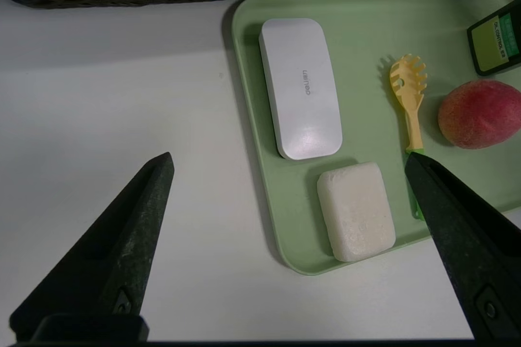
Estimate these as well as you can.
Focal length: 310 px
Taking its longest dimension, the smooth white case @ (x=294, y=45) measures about thirteen centimetres.
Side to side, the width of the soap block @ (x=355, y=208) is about six centimetres.
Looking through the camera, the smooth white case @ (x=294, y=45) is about twenty-eight centimetres away.
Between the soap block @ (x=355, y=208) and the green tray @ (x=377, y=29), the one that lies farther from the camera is the green tray.
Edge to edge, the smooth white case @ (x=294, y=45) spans six centimetres.
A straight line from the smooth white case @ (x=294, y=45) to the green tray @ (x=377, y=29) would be thirteen centimetres long.
